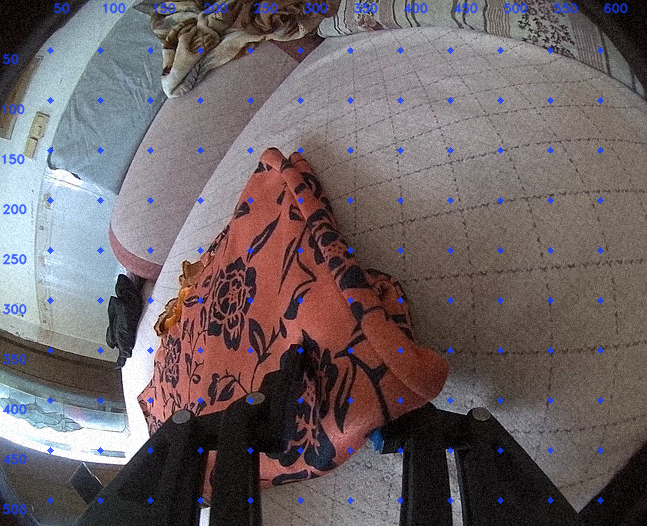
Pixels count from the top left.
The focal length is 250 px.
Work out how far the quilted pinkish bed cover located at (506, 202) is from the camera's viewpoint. The depth is 92 mm.
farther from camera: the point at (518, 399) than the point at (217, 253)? No.
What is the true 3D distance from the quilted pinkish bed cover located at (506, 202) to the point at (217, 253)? approx 252 mm
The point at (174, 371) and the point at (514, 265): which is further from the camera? I think the point at (174, 371).
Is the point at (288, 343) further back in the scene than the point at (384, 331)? Yes.
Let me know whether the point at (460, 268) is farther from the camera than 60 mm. Yes.
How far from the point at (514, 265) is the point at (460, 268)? Approximately 26 mm.
